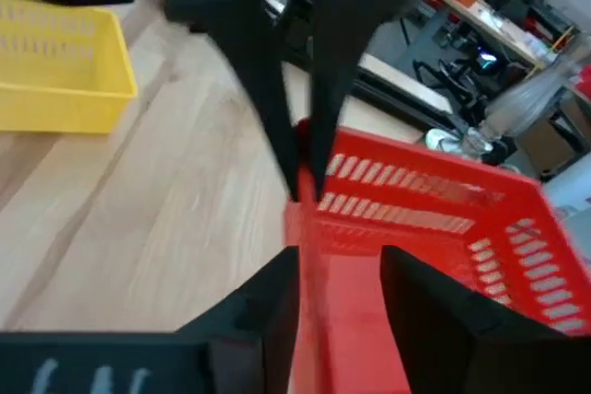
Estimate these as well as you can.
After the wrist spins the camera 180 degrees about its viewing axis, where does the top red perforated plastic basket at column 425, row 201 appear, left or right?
Left
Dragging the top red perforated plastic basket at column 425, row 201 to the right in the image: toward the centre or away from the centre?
Away from the centre
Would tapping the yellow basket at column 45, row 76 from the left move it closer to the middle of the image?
Yes
